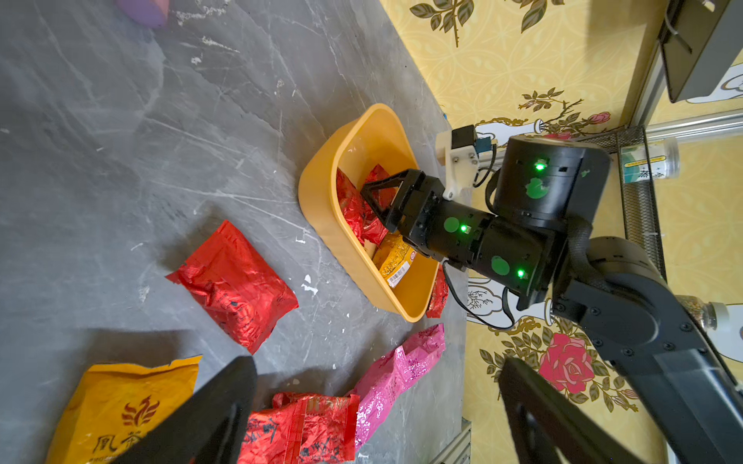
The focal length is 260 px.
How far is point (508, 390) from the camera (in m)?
0.09
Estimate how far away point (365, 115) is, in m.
0.26
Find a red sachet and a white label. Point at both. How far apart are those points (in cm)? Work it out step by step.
Red sachet: at (225, 274), depth: about 18.6 cm
White label: at (403, 268), depth: about 37.7 cm
Offset in the image plane: about 15.2 cm
Depth offset = 37.7 - 18.6 = 19.1 cm
Distance = sqrt(offset in the image plane^2 + depth offset^2) = sqrt(15.2^2 + 19.1^2) = 24.4 cm
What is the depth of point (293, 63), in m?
0.27
